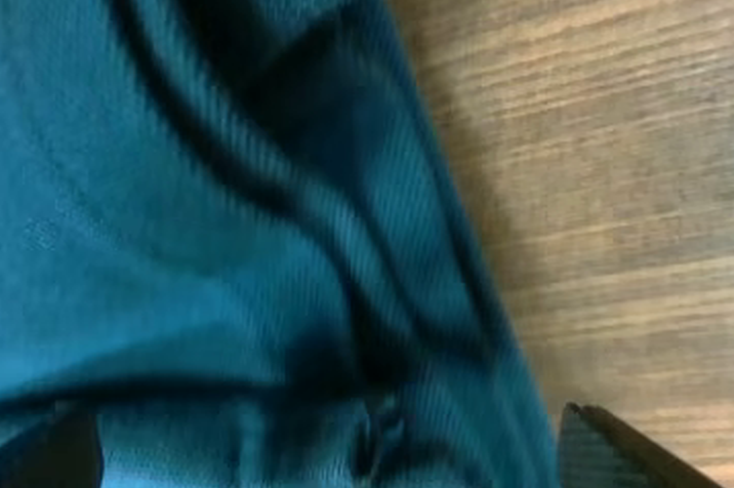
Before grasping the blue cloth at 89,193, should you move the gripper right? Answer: No
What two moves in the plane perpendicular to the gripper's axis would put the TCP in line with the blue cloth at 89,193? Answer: Left: 3.3 cm and up: 3.5 cm
